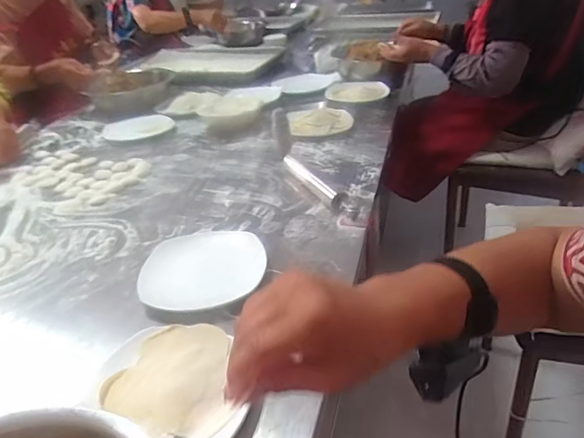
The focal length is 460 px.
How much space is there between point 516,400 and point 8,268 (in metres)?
0.919

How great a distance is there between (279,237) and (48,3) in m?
1.185

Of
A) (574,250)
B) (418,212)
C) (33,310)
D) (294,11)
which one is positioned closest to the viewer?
(574,250)

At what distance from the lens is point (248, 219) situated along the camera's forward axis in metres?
0.805

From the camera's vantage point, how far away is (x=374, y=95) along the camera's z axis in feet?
4.312

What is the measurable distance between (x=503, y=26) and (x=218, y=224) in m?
0.895

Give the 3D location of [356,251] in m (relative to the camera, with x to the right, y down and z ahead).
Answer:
(0.100, 0.050, 0.705)

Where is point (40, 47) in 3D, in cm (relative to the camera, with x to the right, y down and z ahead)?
(-80.3, -54.7, 145.8)

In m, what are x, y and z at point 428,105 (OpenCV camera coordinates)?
(0.399, -0.333, 1.337)

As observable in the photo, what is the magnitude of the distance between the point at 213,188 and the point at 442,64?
28.52 inches

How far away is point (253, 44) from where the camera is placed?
202.2cm

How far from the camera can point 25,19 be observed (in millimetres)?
1386

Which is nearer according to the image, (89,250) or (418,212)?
(89,250)

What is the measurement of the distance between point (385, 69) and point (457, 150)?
0.332 metres

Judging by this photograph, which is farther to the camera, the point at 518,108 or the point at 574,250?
the point at 518,108

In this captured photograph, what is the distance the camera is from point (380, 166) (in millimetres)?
937

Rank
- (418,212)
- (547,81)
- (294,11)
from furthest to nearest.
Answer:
(294,11) → (418,212) → (547,81)

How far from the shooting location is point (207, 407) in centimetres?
46.6

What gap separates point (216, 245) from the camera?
703 mm

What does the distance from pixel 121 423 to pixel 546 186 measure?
4.230 feet

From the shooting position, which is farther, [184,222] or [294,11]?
[294,11]

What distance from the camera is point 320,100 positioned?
1.371 metres

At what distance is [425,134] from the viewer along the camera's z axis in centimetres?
137.7
